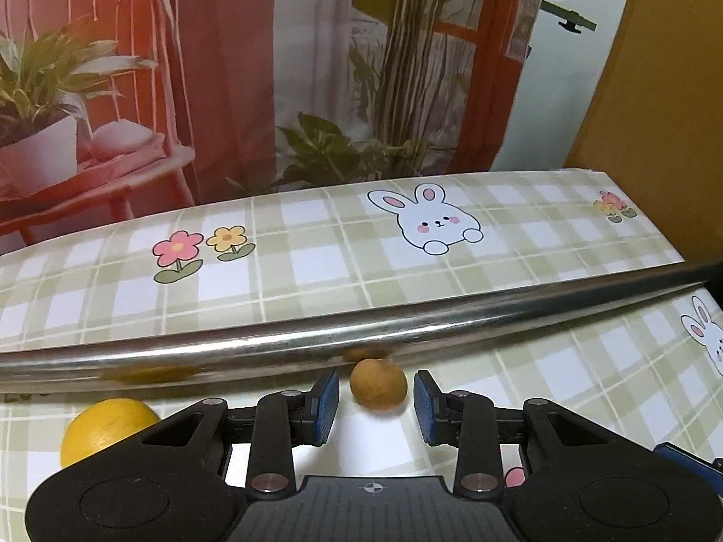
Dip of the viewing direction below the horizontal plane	45°
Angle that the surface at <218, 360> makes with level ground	37°
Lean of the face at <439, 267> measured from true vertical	90°
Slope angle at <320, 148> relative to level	87°
